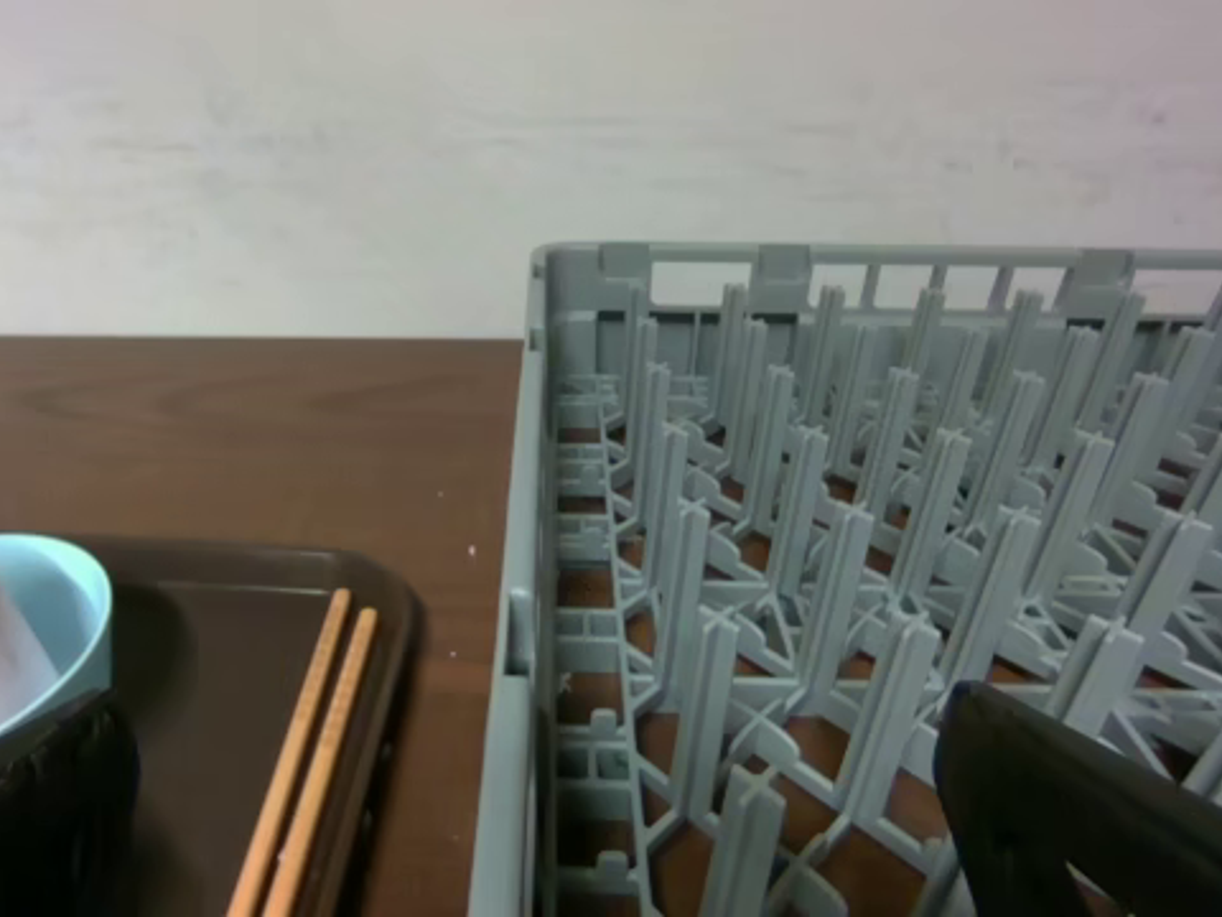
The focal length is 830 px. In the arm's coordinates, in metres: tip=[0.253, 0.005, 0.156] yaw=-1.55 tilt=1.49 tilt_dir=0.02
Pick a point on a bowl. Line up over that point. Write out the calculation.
Bowl: pixel (52, 576)
Where the gripper would land: below the image
Gap right in the image ≈ -0.183 m
Gap up in the image ≈ 0.186 m
Image right, in the arm's axes = (cos(yaw), sin(yaw)) = (cos(-1.55), sin(-1.55)) = (0.021, -1.000)
Image up, in the arm's axes = (-sin(yaw), cos(yaw)) = (1.000, 0.021)
Move = gap right · image right + gap up · image up = -0.183 · (0.021, -1.000) + 0.186 · (1.000, 0.021) = (0.182, 0.187) m
New position = tip + move = (0.253, 0.005) + (0.182, 0.187) = (0.435, 0.192) m
Length of the move = √(0.182² + 0.187²) = 0.261 m
Lined up to begin with (within 0.02 m)? 0.261 ≥ 0.02, so no
